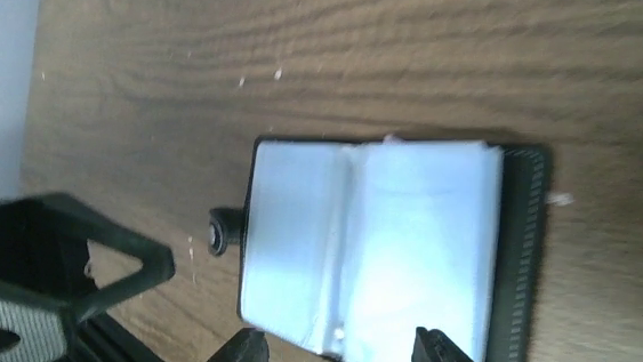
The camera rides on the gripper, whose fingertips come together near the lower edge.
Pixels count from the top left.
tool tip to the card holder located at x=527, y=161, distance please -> 0.097 m
